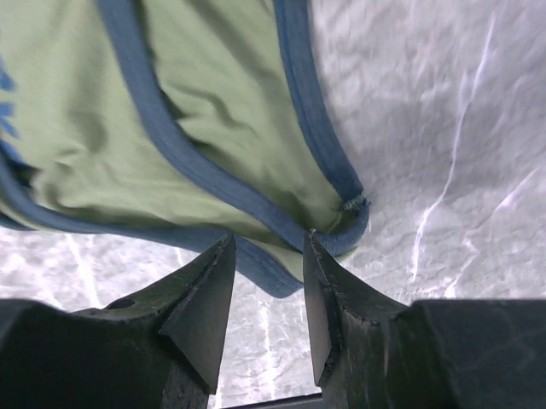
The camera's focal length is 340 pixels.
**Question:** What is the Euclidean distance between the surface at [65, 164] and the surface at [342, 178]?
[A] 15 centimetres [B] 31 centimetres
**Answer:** A

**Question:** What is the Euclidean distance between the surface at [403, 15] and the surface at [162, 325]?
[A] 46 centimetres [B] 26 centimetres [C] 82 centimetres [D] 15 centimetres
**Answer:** D

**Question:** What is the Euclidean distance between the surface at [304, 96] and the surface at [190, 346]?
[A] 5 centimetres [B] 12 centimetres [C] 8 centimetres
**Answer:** B

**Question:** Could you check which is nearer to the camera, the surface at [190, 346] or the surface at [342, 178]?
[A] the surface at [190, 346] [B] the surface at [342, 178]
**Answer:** A

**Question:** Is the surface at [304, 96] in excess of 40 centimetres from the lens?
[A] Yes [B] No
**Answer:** B

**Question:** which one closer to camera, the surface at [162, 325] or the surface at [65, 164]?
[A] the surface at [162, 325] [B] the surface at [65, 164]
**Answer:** A

